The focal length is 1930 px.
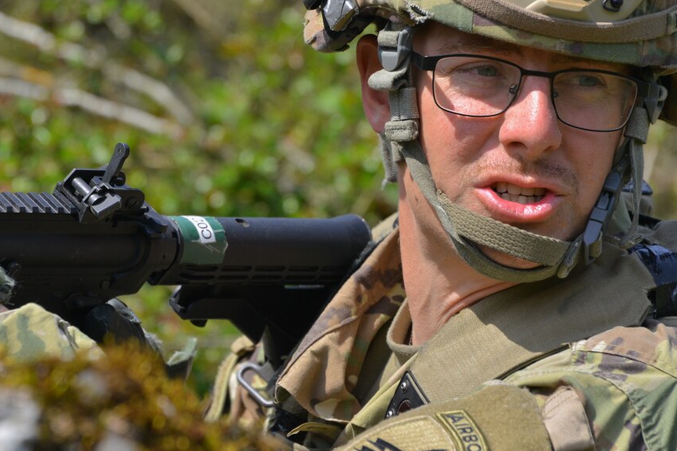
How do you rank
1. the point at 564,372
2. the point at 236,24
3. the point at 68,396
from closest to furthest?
the point at 68,396
the point at 564,372
the point at 236,24

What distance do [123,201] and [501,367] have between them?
1.08 m

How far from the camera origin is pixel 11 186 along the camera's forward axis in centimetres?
1081

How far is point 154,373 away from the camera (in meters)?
2.25

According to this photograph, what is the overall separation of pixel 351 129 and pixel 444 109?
729 centimetres

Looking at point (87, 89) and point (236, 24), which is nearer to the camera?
point (87, 89)

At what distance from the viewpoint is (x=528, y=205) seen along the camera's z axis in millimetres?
4473

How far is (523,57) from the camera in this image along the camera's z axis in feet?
14.7

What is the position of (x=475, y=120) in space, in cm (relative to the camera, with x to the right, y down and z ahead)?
(33, -25, 459)

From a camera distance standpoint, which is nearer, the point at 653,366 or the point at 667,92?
the point at 653,366

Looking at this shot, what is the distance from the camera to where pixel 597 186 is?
15.1 feet

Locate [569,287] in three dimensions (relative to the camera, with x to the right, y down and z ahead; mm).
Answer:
(542, 146, 4530)

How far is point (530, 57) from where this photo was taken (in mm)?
4461

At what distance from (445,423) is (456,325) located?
3.79 ft

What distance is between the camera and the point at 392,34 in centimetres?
482

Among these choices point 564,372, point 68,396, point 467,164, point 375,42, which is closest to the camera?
point 68,396

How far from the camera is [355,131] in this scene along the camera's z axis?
12015 mm

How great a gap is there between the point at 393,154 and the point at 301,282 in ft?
2.86

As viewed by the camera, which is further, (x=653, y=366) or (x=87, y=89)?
(x=87, y=89)

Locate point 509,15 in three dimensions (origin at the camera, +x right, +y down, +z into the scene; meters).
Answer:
(0.38, -0.47, 4.31)

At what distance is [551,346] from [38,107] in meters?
8.62

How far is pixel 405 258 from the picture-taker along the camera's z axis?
539 centimetres

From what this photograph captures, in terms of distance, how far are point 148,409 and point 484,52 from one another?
2.57m
